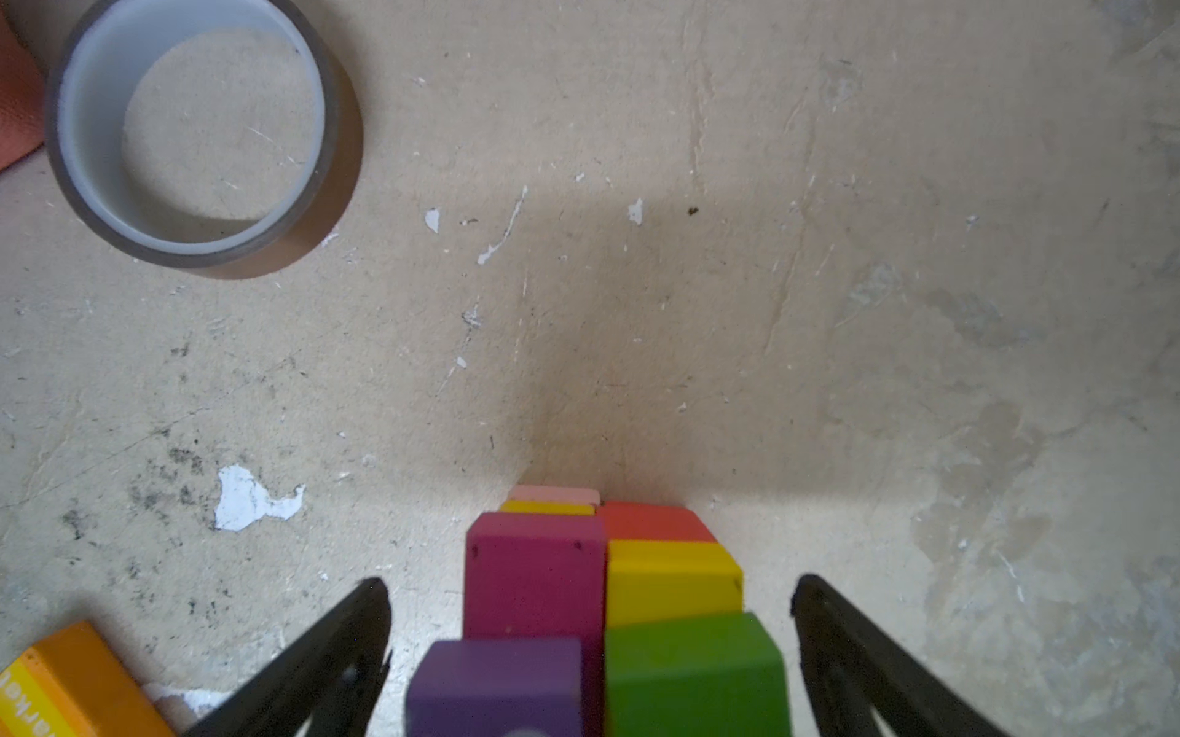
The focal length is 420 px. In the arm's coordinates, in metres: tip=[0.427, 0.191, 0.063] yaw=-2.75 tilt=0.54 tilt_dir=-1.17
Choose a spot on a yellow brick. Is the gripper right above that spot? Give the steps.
Yellow brick: pixel (665, 579)
Going straight down, the gripper lands at: (584, 603)
Offset right in the image ≈ 0.017 m
Offset up in the image ≈ 0.009 m
Image right, in the arm's axes = (cos(yaw), sin(yaw)) = (cos(-2.75), sin(-2.75)) = (-0.924, -0.382)
Image up, in the arm's axes = (-sin(yaw), cos(yaw)) = (0.382, -0.924)
Move = offset right × image right + offset up × image up = 0.017 × (-0.924, -0.382) + 0.009 × (0.382, -0.924) = (-0.012, -0.015) m
New position = tip + move = (0.427, 0.191) + (-0.012, -0.015) = (0.415, 0.176) m
Length of the move = √((-0.012)² + (-0.015)²) = 0.019 m
Lined up (within 0.02 m)? 0.019 < 0.02, so yes
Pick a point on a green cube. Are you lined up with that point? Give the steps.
Green cube: pixel (694, 674)
Going straight down, the gripper lands at: (584, 603)
Offset right in the image ≈ 0.019 m
Offset up in the image ≈ 0.000 m
Image right, in the arm's axes = (cos(yaw), sin(yaw)) = (cos(-2.75), sin(-2.75)) = (-0.924, -0.382)
Image up, in the arm's axes = (-sin(yaw), cos(yaw)) = (0.382, -0.924)
Move = offset right × image right + offset up × image up = 0.019 × (-0.924, -0.382) + 0.000 × (0.382, -0.924) = (-0.018, -0.007) m
New position = tip + move = (0.427, 0.191) + (-0.018, -0.007) = (0.409, 0.184) m
Length of the move = √((-0.018)² + (-0.007)²) = 0.019 m
Lined up (within 0.02 m)? 0.019 < 0.02, so yes
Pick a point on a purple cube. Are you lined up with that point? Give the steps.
Purple cube: pixel (485, 686)
Going straight down, the gripper lands at: (584, 603)
Offset right in the image ≈ -0.017 m
Offset up in the image ≈ -0.003 m
Image right, in the arm's axes = (cos(yaw), sin(yaw)) = (cos(-2.75), sin(-2.75)) = (-0.924, -0.382)
Image up, in the arm's axes = (-sin(yaw), cos(yaw)) = (0.382, -0.924)
Move = offset right × image right + offset up × image up = -0.017 × (-0.924, -0.382) + (-0.003) × (0.382, -0.924) = (0.015, 0.009) m
New position = tip + move = (0.427, 0.191) + (0.015, 0.009) = (0.442, 0.200) m
Length of the move = √(0.015² + 0.009²) = 0.017 m
Lined up (within 0.02 m)? 0.017 < 0.02, so yes
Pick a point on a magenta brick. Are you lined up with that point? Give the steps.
Magenta brick: pixel (534, 577)
Going straight down, the gripper lands at: (584, 603)
Offset right in the image ≈ -0.010 m
Offset up in the image ≈ 0.010 m
Image right, in the arm's axes = (cos(yaw), sin(yaw)) = (cos(-2.75), sin(-2.75)) = (-0.924, -0.382)
Image up, in the arm's axes = (-sin(yaw), cos(yaw)) = (0.382, -0.924)
Move = offset right × image right + offset up × image up = -0.010 × (-0.924, -0.382) + 0.010 × (0.382, -0.924) = (0.013, -0.005) m
New position = tip + move = (0.427, 0.191) + (0.013, -0.005) = (0.440, 0.186) m
Length of the move = √(0.013² + (-0.005)²) = 0.014 m
Lined up (within 0.02 m)? 0.014 < 0.02, so yes
